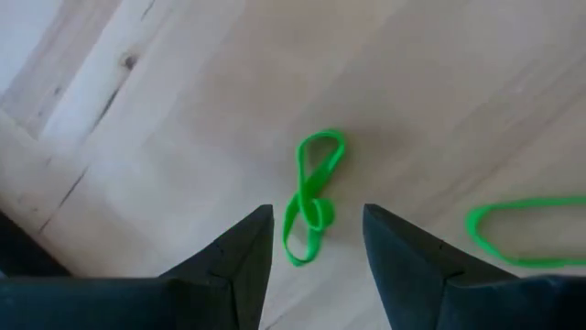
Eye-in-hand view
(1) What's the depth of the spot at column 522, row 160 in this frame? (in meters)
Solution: About 0.111 meters
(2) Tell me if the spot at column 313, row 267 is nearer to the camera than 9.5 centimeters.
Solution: No
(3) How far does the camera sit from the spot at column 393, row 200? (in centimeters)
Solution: About 12.3 centimeters
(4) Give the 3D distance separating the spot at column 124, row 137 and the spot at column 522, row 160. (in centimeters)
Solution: About 16.9 centimeters
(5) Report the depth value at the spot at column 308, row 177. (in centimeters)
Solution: About 12.7 centimeters
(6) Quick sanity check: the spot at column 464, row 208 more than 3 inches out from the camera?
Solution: Yes
